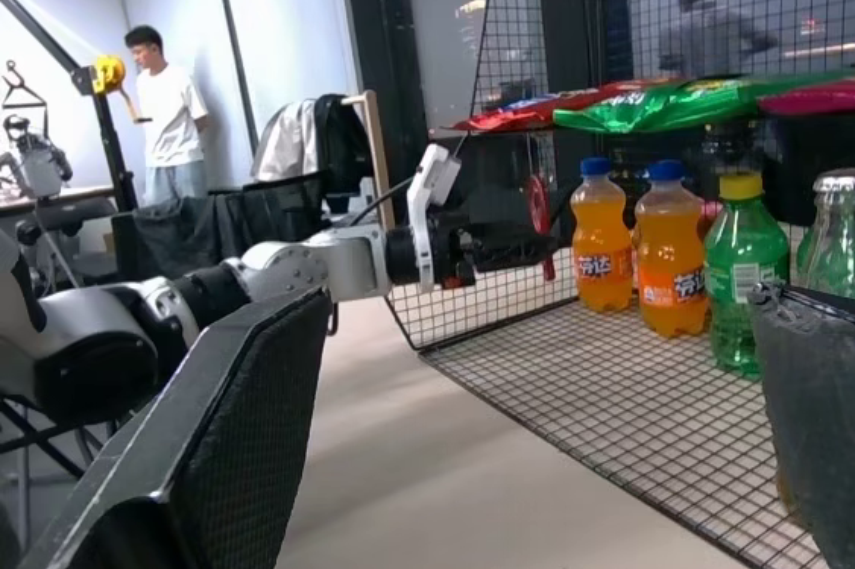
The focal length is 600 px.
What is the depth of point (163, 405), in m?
0.067
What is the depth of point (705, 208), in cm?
53.4
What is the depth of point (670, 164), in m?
0.526
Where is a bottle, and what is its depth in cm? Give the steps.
Pixel: (673, 301)
Endpoints: (666, 161), (674, 334)
Apparent span = sqrt((674 - 666)^2 + (334 - 161)^2) = 173 px
Real span ≈ 15.4 cm
Depth = focal length * real span / apparent span = 600 * 15.4 / 173 = 53.4 cm
